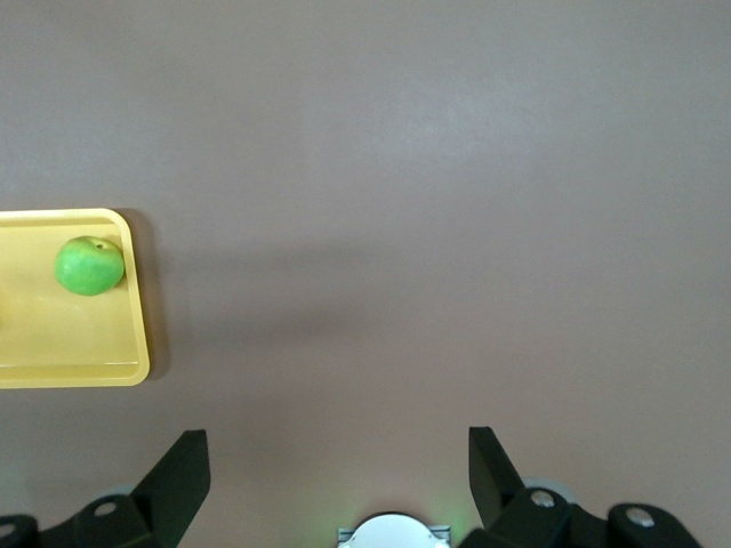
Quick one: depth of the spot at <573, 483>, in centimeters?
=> 69.7 cm
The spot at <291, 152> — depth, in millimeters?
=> 601 mm
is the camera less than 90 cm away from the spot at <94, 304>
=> yes
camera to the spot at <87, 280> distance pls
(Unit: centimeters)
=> 57.4 cm
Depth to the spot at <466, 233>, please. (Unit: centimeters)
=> 61.7 cm
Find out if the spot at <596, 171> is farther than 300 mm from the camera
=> yes
